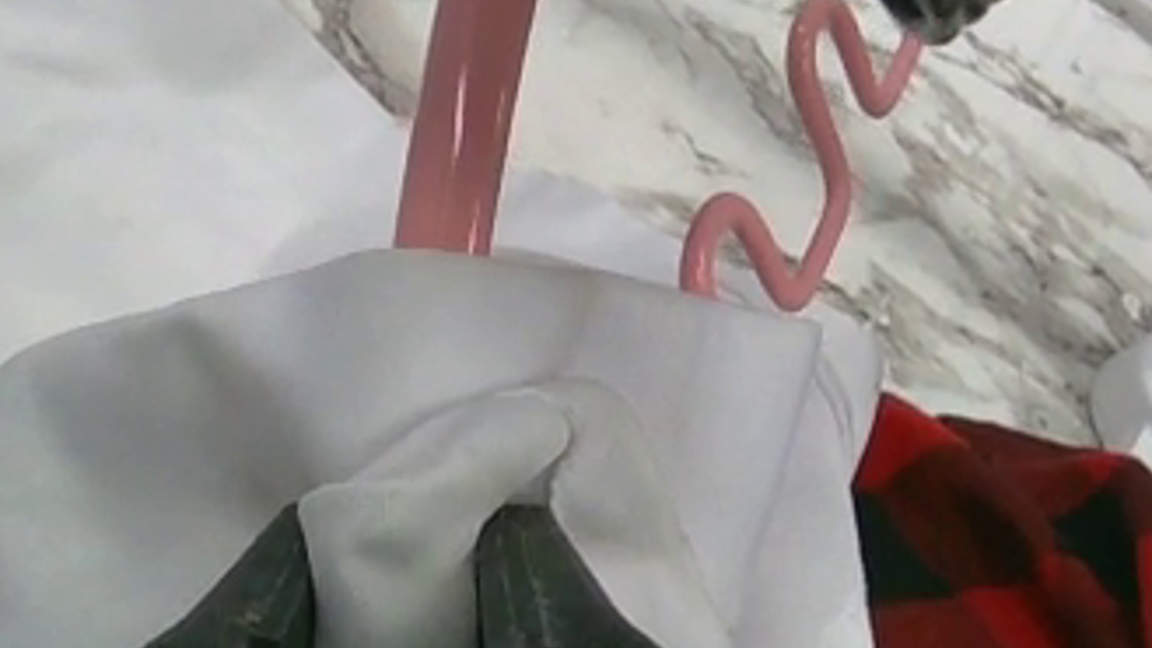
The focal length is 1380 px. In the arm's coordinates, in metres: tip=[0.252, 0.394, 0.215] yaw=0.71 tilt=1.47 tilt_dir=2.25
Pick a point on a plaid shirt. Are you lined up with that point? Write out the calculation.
Plaid shirt: at (1069, 600)
Going straight down, the gripper lands at: (409, 529)
Gap right in the image ≈ 0.150 m
Gap up in the image ≈ 0.038 m, ignoring height (the point only appears below the landing spot because of the viewpoint)
Image right, in the arm's axes = (cos(yaw), sin(yaw)) = (cos(0.71), sin(0.71)) = (0.758, 0.652)
Image up, in the arm's axes = (-sin(yaw), cos(yaw)) = (-0.652, 0.758)
Move = gap right × image right + gap up × image up = 0.150 × (0.758, 0.652) + 0.038 × (-0.652, 0.758) = (0.089, 0.127) m
New position = tip + move = (0.252, 0.394) + (0.089, 0.127) = (0.341, 0.521) m
Length of the move = √(0.089² + 0.127²) = 0.155 m
Lined up (within 0.02 m)? 0.155 ≥ 0.02, so no
